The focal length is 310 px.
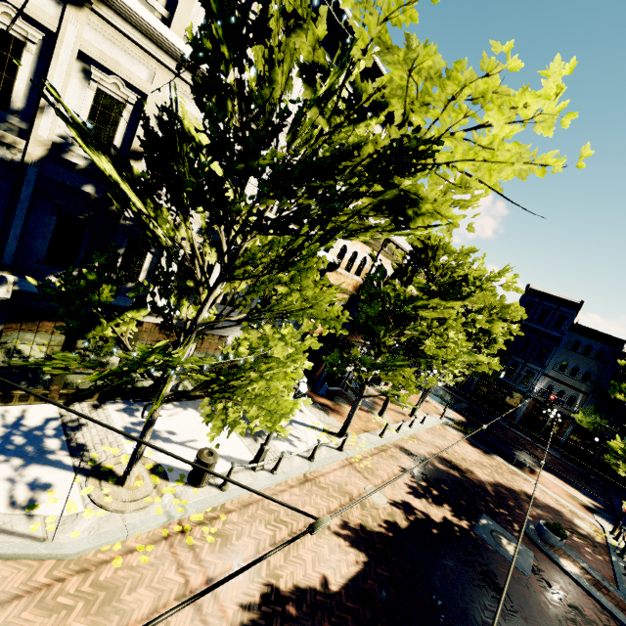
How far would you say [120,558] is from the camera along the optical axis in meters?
6.39

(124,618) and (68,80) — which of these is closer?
(124,618)

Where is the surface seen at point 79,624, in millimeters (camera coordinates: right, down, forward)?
(-3913, 5225, 5250)

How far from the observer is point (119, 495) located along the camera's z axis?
24.5 ft

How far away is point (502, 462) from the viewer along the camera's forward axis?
69.7ft

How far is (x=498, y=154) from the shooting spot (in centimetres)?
389

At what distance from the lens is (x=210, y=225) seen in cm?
512

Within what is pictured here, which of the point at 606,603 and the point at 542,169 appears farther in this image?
the point at 606,603

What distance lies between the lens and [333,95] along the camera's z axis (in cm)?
422

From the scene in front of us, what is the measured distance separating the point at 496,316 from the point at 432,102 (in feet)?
67.8

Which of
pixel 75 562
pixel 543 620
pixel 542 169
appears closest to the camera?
pixel 542 169

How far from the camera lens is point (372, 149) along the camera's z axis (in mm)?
4645

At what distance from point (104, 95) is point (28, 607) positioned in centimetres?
1021

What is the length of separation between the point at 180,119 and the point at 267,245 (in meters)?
3.42

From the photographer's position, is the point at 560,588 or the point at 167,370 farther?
the point at 560,588

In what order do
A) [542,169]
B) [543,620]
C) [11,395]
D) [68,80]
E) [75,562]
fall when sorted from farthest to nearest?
[543,620] → [11,395] → [68,80] → [75,562] → [542,169]

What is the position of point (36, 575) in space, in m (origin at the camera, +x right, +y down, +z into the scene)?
(-4.95, 4.70, 5.60)

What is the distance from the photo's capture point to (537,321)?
3450 centimetres

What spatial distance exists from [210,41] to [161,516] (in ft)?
31.8

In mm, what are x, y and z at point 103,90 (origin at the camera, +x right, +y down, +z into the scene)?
(-4881, -5177, 7281)

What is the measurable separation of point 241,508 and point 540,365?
120 feet

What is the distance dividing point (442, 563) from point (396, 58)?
13157 mm

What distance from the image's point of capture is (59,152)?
284 inches
